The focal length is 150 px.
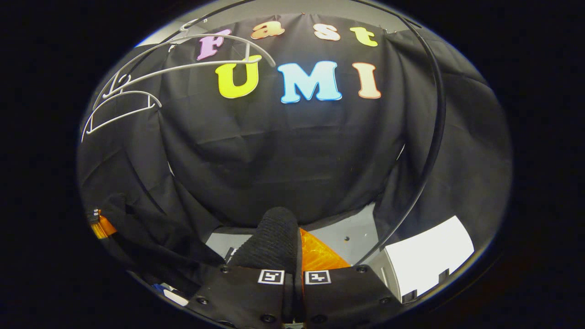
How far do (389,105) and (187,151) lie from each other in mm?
1350

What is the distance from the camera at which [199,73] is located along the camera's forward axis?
591 millimetres

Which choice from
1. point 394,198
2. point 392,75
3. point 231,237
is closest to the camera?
point 392,75

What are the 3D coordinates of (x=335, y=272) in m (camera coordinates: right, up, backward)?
(0.024, -0.068, -0.061)

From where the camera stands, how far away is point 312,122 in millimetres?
789

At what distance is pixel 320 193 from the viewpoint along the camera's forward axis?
3.373ft

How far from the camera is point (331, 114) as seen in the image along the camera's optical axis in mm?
771

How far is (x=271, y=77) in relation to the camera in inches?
25.99

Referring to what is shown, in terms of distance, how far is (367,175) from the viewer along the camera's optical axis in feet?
3.315

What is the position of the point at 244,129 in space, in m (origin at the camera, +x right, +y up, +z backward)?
(-0.284, 0.250, -0.778)

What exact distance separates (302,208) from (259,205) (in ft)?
1.061

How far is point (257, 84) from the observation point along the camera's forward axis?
673 millimetres

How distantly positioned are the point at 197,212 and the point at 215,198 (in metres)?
0.235

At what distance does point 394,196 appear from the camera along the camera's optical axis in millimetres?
943

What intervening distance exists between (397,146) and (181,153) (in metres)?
1.473

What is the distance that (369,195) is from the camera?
3.718 feet

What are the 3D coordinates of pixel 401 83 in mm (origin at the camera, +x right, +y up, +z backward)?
(741, 656, -625)

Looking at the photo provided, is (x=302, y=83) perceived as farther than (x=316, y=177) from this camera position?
No

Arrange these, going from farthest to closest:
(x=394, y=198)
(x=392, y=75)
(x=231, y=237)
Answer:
1. (x=231, y=237)
2. (x=394, y=198)
3. (x=392, y=75)

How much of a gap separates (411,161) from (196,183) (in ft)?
4.794

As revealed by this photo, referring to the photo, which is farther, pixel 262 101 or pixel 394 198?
pixel 394 198

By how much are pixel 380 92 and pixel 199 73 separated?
3.840ft

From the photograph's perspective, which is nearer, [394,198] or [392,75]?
[392,75]
